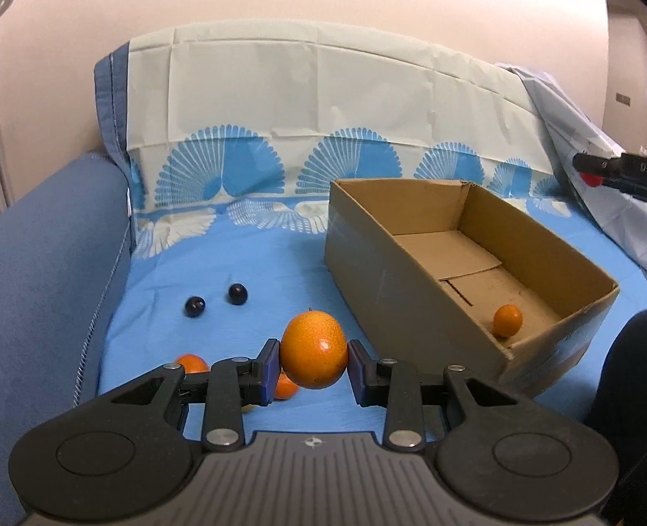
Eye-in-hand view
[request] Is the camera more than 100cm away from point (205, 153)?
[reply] no
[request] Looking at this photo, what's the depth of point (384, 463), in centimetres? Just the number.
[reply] 5.1
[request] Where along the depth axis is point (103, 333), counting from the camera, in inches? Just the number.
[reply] 12.3
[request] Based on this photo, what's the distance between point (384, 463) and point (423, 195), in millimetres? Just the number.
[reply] 500
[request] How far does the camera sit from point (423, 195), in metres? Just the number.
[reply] 0.500
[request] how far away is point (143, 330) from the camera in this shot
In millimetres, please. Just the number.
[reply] 331
